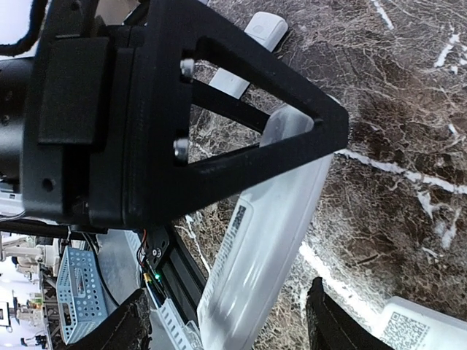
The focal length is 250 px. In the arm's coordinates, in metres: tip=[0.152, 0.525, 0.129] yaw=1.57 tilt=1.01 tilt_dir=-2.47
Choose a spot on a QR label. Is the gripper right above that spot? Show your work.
QR label: pixel (404, 333)
Going straight down, the gripper lands at: (236, 300)
Gap right in the picture ≈ 0.061 m
Gap up in the picture ≈ -0.042 m
Picture right, in the arm's axes = (cos(yaw), sin(yaw)) = (cos(1.57), sin(1.57)) = (0.001, 1.000)
Picture up, in the arm's axes = (-sin(yaw), cos(yaw)) = (-1.000, 0.001)
Move = gap right × picture right + gap up × picture up = 0.061 × (0.001, 1.000) + (-0.042) × (-1.000, 0.001) = (0.042, 0.061) m
Goal = tip + move = (0.152, 0.525) + (0.042, 0.061) = (0.194, 0.586) m
Distance to move = √(0.042² + 0.061²) = 0.074 m
Lined up (within 0.02 m)? 0.074 ≥ 0.02, so no
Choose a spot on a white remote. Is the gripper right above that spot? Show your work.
White remote: pixel (266, 28)
Going straight down, the gripper lands at: (236, 300)
Gap right in the picture ≈ -0.029 m (measured parallel to the ground, though from here the point appears right of the landing spot)
Gap up in the picture ≈ 0.250 m
Picture right, in the arm's axes = (cos(yaw), sin(yaw)) = (cos(1.57), sin(1.57)) = (0.001, 1.000)
Picture up, in the arm's axes = (-sin(yaw), cos(yaw)) = (-1.000, 0.001)
Move = gap right × picture right + gap up × picture up = -0.029 × (0.001, 1.000) + 0.250 × (-1.000, 0.001) = (-0.250, -0.029) m
Goal = tip + move = (0.152, 0.525) + (-0.250, -0.029) = (-0.098, 0.496) m
Distance to move = √((-0.250)² + (-0.029)²) = 0.252 m
Lined up (within 0.02 m)? 0.252 ≥ 0.02, so no
